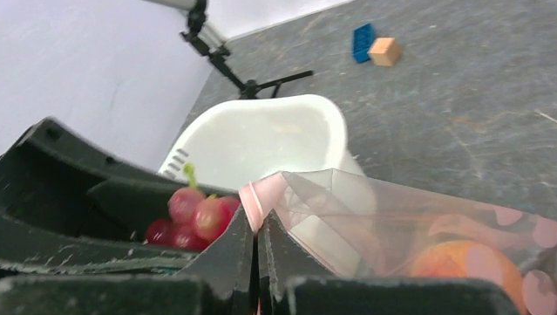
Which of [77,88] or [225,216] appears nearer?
[225,216]

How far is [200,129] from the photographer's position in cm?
52.8

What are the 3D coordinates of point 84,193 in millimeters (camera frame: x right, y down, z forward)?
(-103, 19, 194)

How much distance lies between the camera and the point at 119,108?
2.828ft

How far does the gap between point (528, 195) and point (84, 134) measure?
79.8cm

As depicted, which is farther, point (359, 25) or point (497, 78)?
point (359, 25)

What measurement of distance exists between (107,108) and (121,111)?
0.032 m

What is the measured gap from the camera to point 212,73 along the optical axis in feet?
3.093

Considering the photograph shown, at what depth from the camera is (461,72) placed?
49.3cm

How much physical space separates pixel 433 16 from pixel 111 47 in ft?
2.196

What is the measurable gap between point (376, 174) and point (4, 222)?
41.2 centimetres

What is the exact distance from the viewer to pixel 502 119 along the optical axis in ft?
1.399

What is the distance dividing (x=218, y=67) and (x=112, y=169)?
447mm

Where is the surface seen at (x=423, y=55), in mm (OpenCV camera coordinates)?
(205, -145, 549)

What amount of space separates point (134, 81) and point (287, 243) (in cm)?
88.2

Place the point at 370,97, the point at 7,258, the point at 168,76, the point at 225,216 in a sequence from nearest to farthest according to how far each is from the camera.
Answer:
the point at 7,258
the point at 225,216
the point at 370,97
the point at 168,76

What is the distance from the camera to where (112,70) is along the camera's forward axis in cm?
84.7

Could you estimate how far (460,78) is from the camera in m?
0.490

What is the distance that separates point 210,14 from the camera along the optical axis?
3.189 feet

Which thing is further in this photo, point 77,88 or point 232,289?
point 77,88

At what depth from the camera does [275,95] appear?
2.242ft

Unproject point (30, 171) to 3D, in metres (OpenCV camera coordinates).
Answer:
(-0.123, 0.007, 0.179)

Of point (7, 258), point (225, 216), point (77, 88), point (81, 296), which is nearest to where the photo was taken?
point (81, 296)
